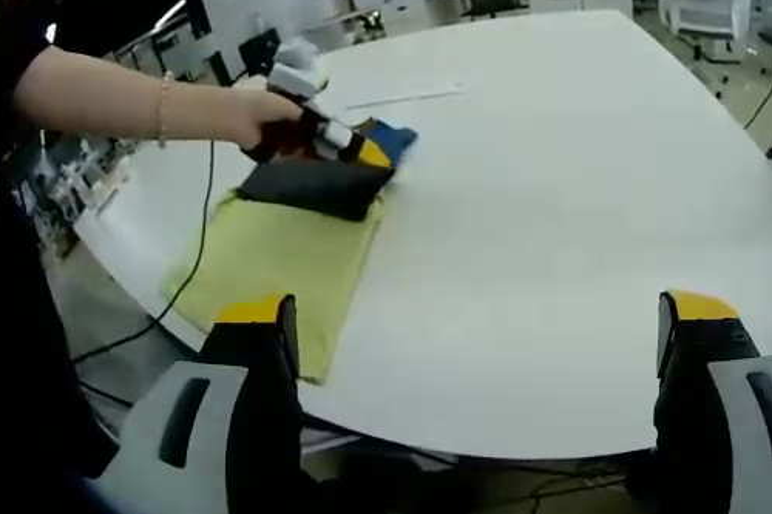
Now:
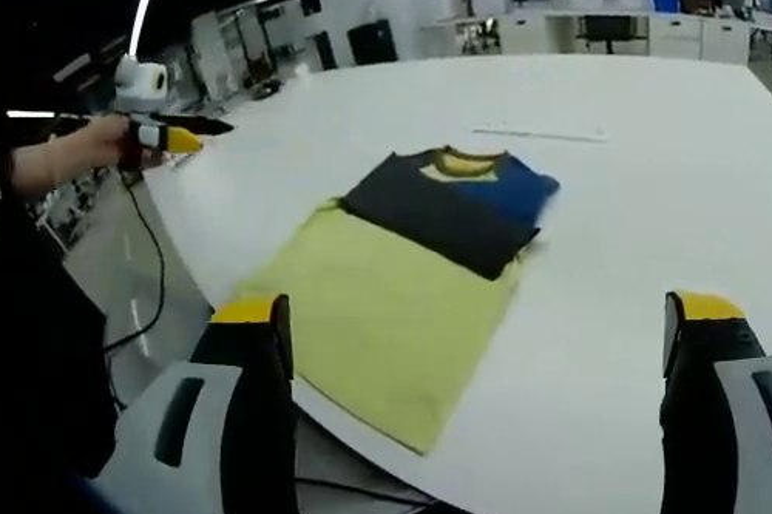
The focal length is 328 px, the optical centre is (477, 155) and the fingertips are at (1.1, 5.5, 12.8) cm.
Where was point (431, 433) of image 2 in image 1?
[323, 363]
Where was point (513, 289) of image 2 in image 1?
[376, 226]
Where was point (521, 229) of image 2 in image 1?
[381, 176]
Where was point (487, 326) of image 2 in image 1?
[357, 261]
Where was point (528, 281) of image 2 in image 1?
[391, 217]
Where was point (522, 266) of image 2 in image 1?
[384, 205]
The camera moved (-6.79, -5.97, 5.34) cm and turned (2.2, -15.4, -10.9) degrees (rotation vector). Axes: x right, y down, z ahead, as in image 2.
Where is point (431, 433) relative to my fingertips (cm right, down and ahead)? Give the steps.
Same point in image 1: (323, 363)
Lens distortion: too large to triangulate
Depth by eye ≈ 19.8 cm
Right of the camera ≈ -3.8 cm
Down from the camera ≈ 23.3 cm
Offset = (right, down, depth) − fingertips = (-3.8, 23.3, 19.8) − (1.1, 5.5, 12.8) = (-4.9, 17.8, 7.0) cm
Would the fingertips close on that exact spot? no
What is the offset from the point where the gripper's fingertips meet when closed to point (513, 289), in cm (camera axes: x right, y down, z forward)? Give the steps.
Same point in image 1: (376, 226)
Lens distortion: too large to triangulate
Depth by eye ≈ 32.9 cm
Right of the camera ≈ 3.9 cm
Down from the camera ≈ 14.4 cm
Offset = (right, down, depth) − fingertips = (3.9, 14.4, 32.9) − (1.1, 5.5, 12.8) = (2.8, 8.9, 20.1) cm
Would the fingertips close on that exact spot? no
